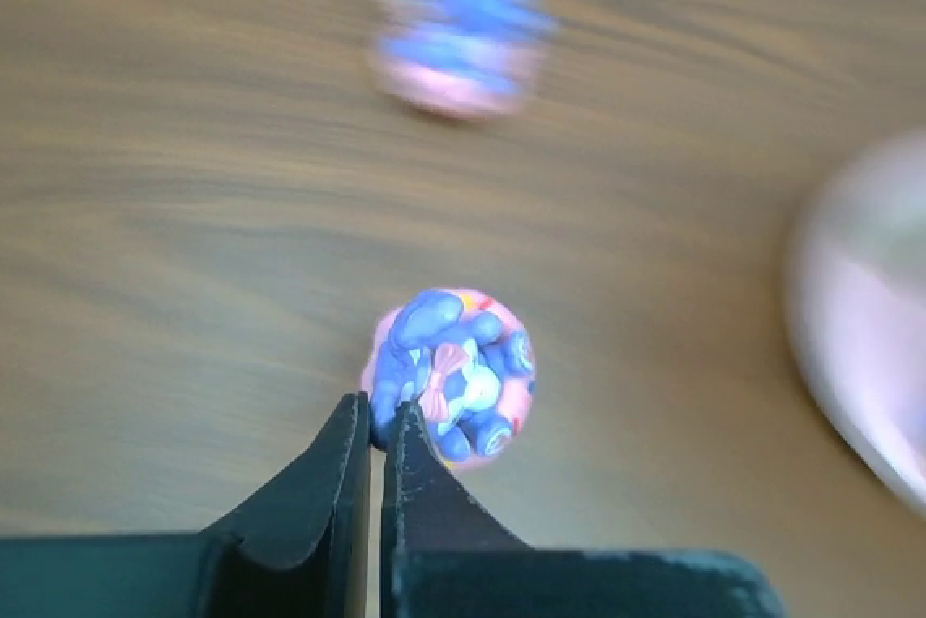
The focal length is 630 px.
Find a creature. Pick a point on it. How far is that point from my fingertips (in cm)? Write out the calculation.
Where the fingertips would meet: pixel (382, 411), depth ≈ 14.8 cm
Creature: pixel (459, 49), depth ≈ 28.1 cm
Forward = object depth - fingertip depth = 28.1 - 14.8 = 13.3 cm
Right of the fingertips ≈ 2.7 cm
Down from the fingertips ≈ -13.9 cm
Distance = √(forward² + right² + down²) = √(13.3² + 2.7² + (-13.9)²) = 19.4 cm
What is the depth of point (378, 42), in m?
0.310
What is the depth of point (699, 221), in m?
0.312
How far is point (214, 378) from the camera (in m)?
0.282
